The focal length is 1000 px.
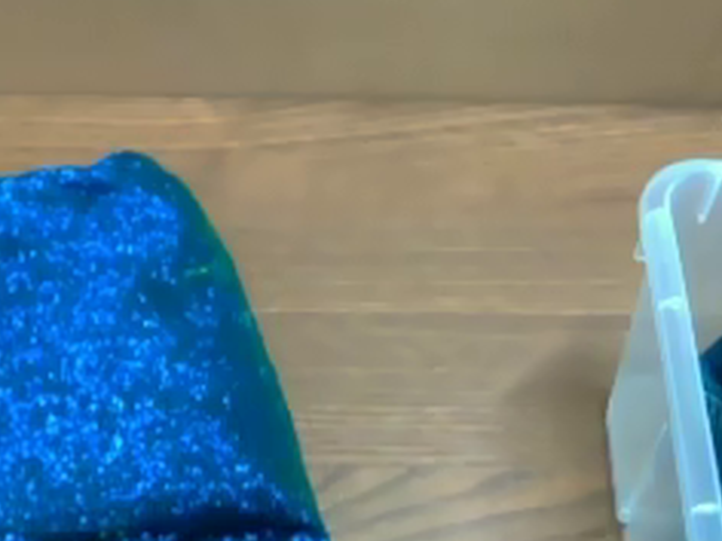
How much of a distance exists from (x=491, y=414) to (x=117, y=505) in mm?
186

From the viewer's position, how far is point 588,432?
1.547ft

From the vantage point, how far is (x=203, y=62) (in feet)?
1.959

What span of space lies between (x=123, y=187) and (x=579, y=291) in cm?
23.9

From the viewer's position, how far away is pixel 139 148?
585mm

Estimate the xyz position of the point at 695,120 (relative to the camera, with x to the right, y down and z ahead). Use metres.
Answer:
(0.203, -0.090, 0.622)

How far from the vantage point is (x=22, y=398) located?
39.9 centimetres

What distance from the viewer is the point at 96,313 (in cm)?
42.7

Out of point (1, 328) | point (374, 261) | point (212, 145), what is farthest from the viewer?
point (212, 145)

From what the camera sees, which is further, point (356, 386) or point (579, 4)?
point (579, 4)

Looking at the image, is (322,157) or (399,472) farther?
(322,157)

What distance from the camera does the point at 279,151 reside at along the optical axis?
1.929 ft

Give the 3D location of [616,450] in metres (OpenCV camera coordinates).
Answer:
(0.117, 0.084, 0.455)

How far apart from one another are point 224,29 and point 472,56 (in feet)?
0.474

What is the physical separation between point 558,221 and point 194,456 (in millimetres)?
264

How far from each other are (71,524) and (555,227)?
0.310 m

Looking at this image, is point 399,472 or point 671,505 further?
point 399,472

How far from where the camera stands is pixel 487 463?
45.9 centimetres

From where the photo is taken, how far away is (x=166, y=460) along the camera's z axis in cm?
39.1

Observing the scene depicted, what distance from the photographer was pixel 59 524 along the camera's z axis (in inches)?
14.79

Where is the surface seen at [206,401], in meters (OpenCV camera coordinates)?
(-0.064, 0.055, 0.409)

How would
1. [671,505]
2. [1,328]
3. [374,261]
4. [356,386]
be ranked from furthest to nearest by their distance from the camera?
[374,261] > [356,386] > [1,328] > [671,505]

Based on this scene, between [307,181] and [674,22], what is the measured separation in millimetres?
229
